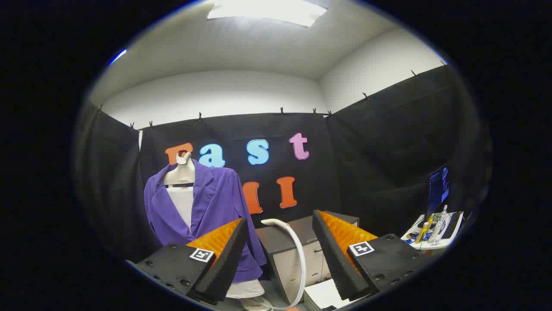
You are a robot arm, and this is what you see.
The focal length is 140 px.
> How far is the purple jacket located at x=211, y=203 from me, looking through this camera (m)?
Roughly 0.463m.
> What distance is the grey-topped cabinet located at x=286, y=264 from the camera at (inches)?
That's 19.2in.
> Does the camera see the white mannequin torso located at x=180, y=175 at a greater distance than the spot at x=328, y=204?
Nope
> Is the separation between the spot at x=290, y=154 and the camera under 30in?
Nope
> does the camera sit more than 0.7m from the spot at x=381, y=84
Yep
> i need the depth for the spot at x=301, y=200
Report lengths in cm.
Estimated at 130.1cm.
